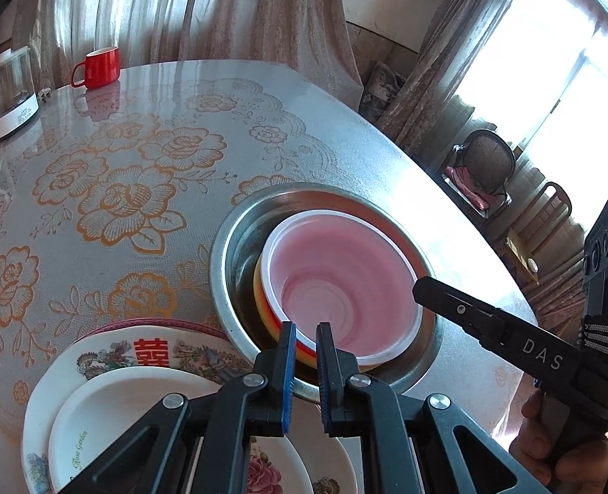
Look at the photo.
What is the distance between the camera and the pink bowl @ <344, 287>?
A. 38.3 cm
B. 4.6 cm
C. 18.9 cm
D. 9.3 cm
C
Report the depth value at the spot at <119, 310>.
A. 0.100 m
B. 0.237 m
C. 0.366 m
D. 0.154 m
D
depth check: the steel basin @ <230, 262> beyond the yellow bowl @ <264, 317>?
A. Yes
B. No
A
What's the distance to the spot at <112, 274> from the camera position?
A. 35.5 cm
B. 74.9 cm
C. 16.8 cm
C
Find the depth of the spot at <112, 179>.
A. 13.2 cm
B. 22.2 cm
B
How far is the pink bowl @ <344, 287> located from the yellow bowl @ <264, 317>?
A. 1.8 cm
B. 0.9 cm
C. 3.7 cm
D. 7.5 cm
D
